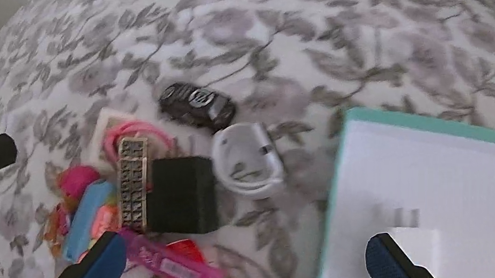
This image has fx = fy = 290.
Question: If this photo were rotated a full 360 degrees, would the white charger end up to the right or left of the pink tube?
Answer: Right.

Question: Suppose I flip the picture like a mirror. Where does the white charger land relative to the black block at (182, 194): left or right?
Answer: Left.

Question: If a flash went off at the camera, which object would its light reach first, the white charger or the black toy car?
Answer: The white charger.

